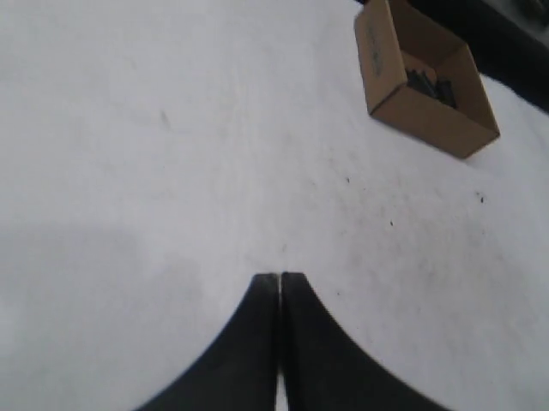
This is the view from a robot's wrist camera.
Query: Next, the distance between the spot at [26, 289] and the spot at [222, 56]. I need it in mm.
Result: about 234 mm
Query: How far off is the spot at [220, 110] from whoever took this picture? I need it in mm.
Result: about 326 mm
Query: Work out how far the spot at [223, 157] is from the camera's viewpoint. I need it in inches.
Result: about 12.0 in
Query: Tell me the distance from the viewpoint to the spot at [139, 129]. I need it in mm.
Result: about 279 mm
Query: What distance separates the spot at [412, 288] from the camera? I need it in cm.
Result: about 34.8 cm
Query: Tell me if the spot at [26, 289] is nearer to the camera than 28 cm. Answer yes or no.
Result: yes
